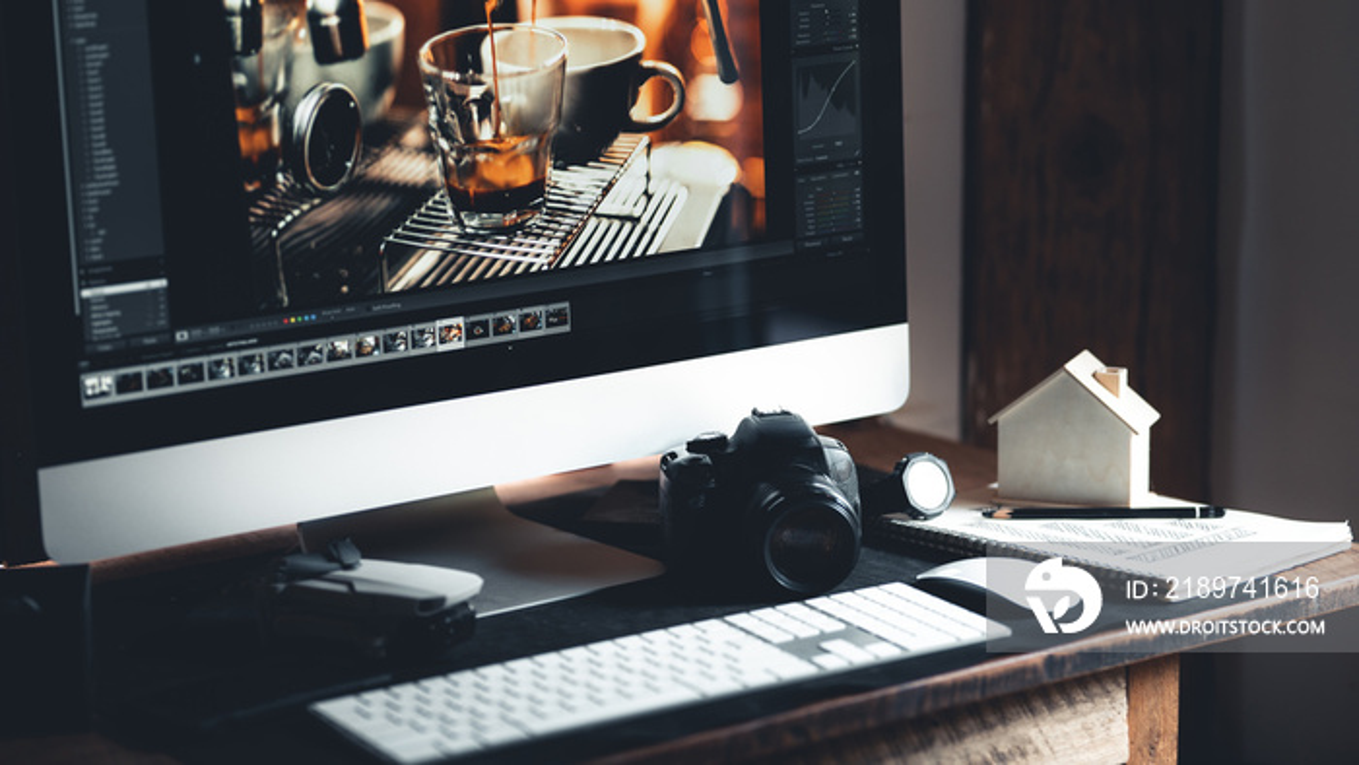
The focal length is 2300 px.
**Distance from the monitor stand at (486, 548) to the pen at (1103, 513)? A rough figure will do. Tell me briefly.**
approx 0.4 m

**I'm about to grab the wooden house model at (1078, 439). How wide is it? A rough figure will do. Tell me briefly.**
Close to 0.1 m.

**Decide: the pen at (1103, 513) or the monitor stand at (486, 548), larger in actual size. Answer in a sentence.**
It'd be the monitor stand.

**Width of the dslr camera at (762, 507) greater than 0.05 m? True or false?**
true

